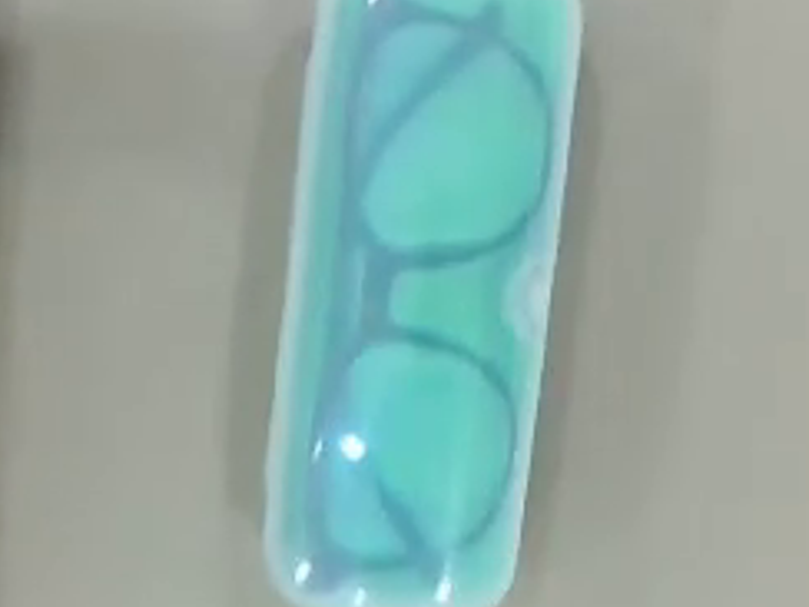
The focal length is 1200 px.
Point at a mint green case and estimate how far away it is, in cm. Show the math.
Position in the image: (442, 64)
Edge pixels: (289, 266), (549, 295)
Size in pixels = √((549 - 289)² + (295 - 266)²) = 262 px
Real size ≈ 6.1 cm
Distance from the camera = focal length · real size / size in pixels = 1200 · 6.1 / 262 = 27.9 cm
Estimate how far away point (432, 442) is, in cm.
27.9
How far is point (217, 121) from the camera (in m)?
0.288
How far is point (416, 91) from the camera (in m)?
0.265
